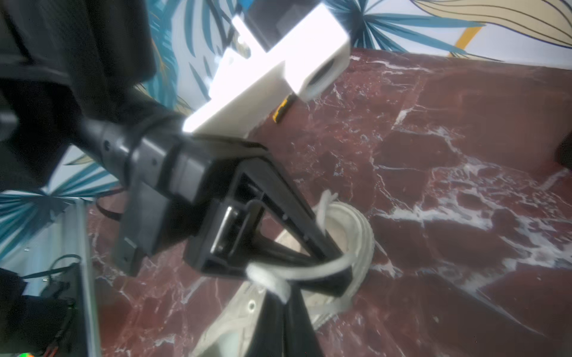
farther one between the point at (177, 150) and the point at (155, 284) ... point at (155, 284)
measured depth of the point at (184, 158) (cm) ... 7.8
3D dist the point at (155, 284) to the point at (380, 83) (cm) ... 51.1
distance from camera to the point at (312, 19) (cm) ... 8.6
